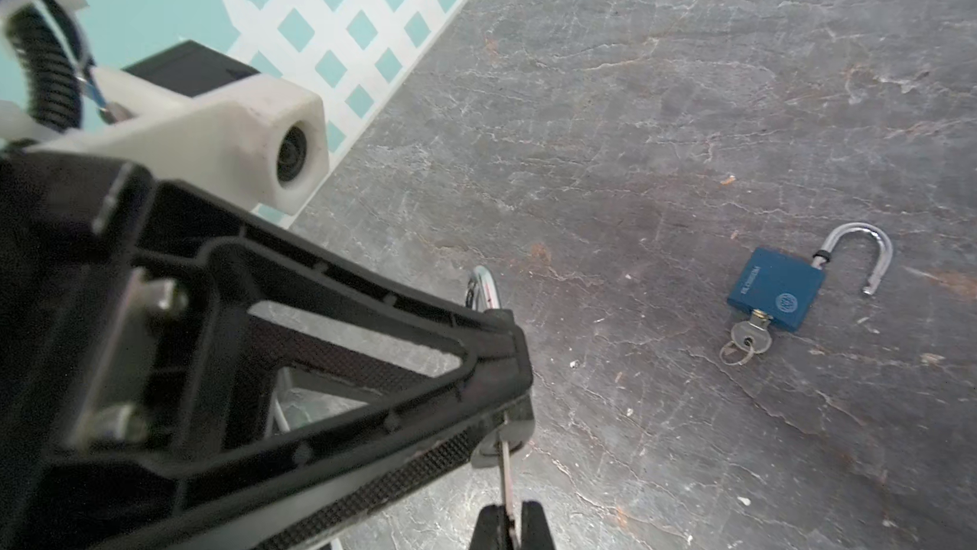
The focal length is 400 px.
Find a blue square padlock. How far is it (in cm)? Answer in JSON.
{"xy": [777, 285], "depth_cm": 22.5}
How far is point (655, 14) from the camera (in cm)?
34.8
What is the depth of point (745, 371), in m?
0.230
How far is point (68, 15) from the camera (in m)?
0.109
